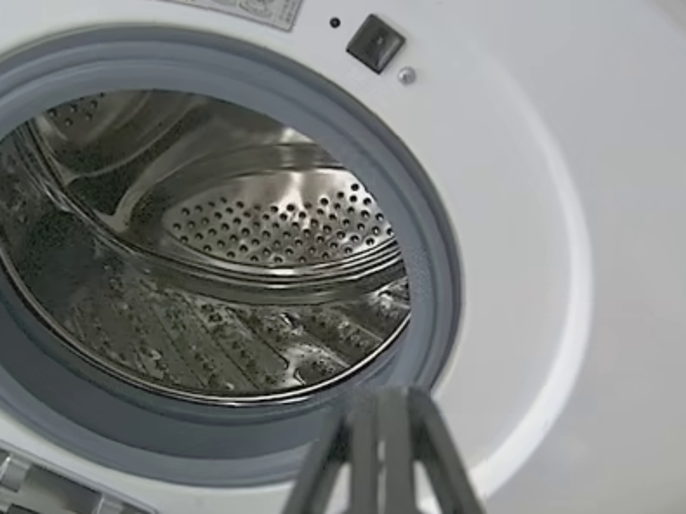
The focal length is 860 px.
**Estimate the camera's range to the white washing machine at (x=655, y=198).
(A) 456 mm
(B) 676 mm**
(A)

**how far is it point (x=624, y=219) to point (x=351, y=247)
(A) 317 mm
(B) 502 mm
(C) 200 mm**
(B)

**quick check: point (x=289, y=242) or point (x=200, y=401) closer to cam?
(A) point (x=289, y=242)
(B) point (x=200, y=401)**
(B)

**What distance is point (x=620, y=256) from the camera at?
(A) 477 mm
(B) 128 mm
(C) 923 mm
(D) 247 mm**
(A)

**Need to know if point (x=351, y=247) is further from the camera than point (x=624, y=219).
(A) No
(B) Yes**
(B)

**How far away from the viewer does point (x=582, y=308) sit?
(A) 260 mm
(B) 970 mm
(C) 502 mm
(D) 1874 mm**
(C)

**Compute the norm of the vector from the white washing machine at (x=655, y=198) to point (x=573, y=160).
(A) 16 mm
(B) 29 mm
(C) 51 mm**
(C)

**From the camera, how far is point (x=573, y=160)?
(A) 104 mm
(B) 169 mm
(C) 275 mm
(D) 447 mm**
(D)

